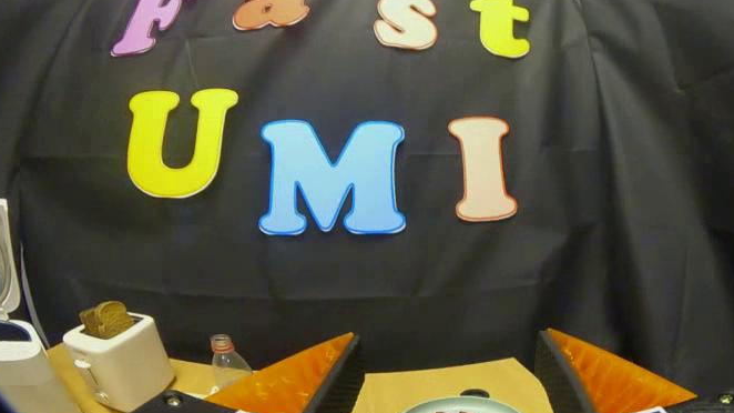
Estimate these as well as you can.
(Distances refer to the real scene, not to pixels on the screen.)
[request] Estimate the distance that separates the spot at (462, 221) and the spot at (422, 150). Use a full sentence.
[reply] The direct distance between the spot at (462, 221) and the spot at (422, 150) works out to 8.5 inches.
[request] closer to camera: the spot at (533, 396) or the spot at (422, 150)? Use a full sentence.
[reply] In the comparison between the spot at (533, 396) and the spot at (422, 150), the closer to the camera is the spot at (533, 396).
[request] Along the viewing direction, how far away is the spot at (156, 175)? Use a full sentence.
[reply] The range from the camera to the spot at (156, 175) is 31.0 inches.
[request] What's the 3D distance the spot at (195, 300) to the spot at (156, 175)? Reply in plain English.
[reply] Straight-line distance, the spot at (195, 300) to the spot at (156, 175): 13.8 inches.
[request] I need the actual distance from the spot at (722, 169) to the spot at (374, 267), not the on-screen one. Use a full sentence.
[reply] Between the spot at (722, 169) and the spot at (374, 267), the distance is 32.1 inches.
[request] Compared with the spot at (722, 169), is the spot at (195, 300) closer to the camera?
[reply] nope
[request] Say the depth of the spot at (462, 221). Use a full sentence.
[reply] From the lens, the spot at (462, 221) is about 32.3 inches away.
[request] I want to know how far the spot at (374, 267) is from the camera. Use a full sentence.
[reply] The distance between the lens and the spot at (374, 267) is 31.6 inches.
